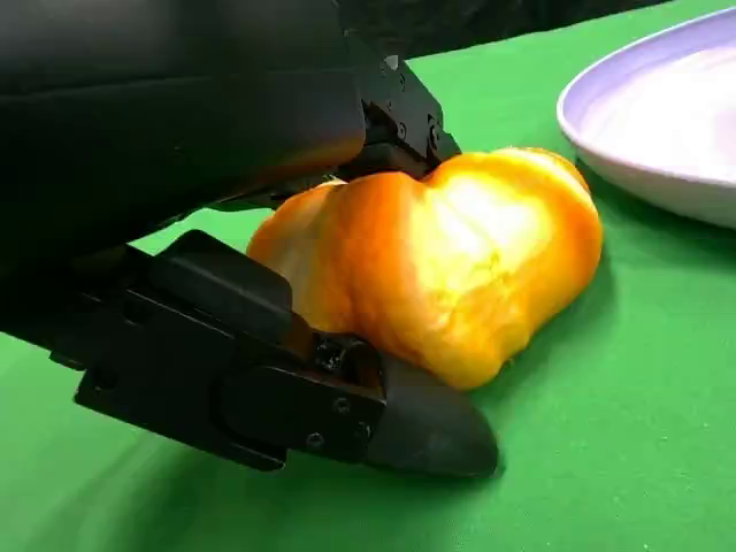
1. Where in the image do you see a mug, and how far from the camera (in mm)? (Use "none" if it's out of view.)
none
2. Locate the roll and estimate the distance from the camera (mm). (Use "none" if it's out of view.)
[447, 265], 104 millimetres
